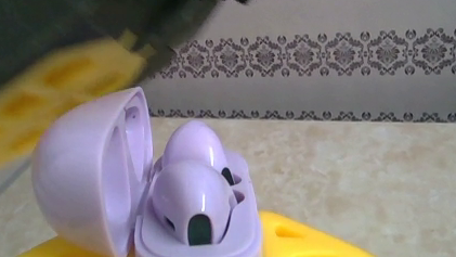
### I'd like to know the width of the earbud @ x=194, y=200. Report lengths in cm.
1.4cm.

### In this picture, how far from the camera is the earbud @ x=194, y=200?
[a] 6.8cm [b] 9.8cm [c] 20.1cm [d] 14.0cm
a

